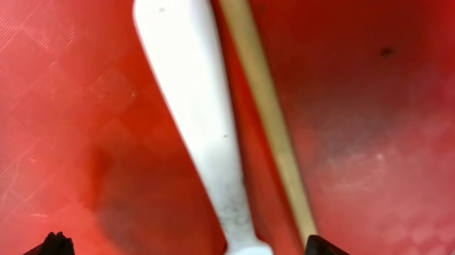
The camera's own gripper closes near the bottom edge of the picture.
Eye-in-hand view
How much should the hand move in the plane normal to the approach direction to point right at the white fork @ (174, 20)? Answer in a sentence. The sideways and vertical offset from the gripper's axis to the white fork @ (174, 20) is 0.003 metres to the left and 0.071 metres up.
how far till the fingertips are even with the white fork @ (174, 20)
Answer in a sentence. The axial distance from the jaws to the white fork @ (174, 20) is 0.015 metres.
